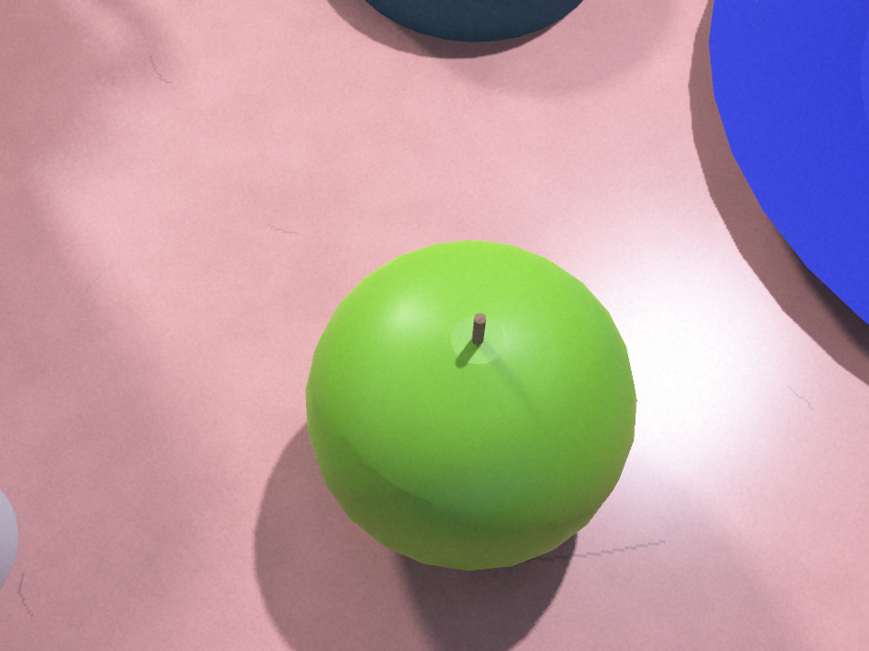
Q1. Depth of the spot at pixel (732, 47) from the viewer?
A1. 33.1 centimetres

Q2. In terms of distance to the camera, which is greater: the spot at pixel (318, 417) or the spot at pixel (637, 220)?
A2. the spot at pixel (637, 220)

Q3. Relative to the camera, is the spot at pixel (388, 291) nearer than the spot at pixel (394, 158)? (Y/N)
A3. Y

Q4. Say how far the spot at pixel (394, 158) is from the spot at pixel (318, 417).
A4. 12.0 centimetres

Q5. Estimate the distance from the camera to the spot at pixel (128, 440).
A5. 28.7 centimetres

Q6. Let me know the depth of the spot at pixel (569, 156).
A6. 33.0 centimetres

Q7. What is the Euclidean distance between the spot at pixel (637, 220) and the spot at pixel (388, 291)?
A7. 11.6 centimetres

Q8. If you measured straight from the spot at pixel (128, 440) to the spot at pixel (569, 156) with a ruler, what would you get?
A8. 15.9 centimetres

